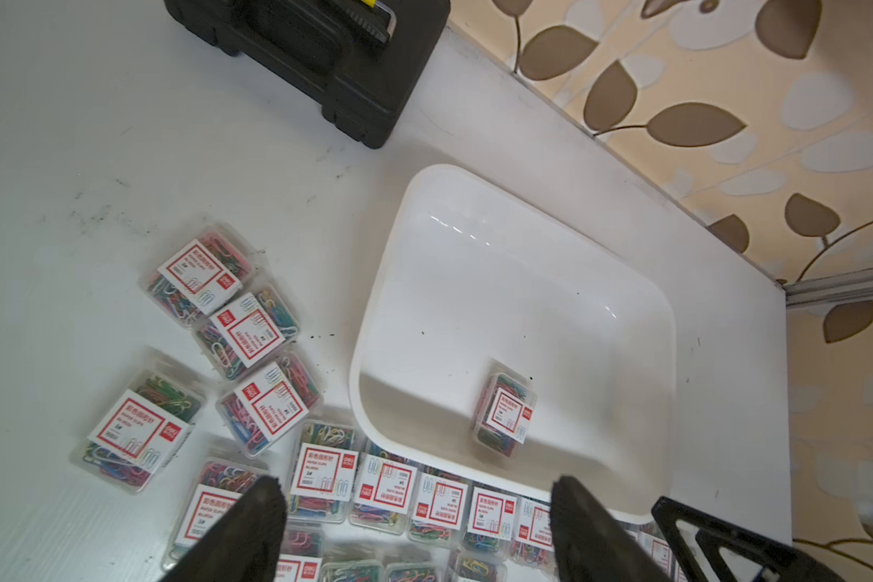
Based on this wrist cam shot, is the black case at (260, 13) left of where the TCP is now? Yep
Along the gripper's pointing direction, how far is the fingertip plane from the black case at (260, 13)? ~351 millimeters
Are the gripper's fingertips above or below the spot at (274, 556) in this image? Above
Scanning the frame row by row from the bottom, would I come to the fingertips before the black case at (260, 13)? Yep
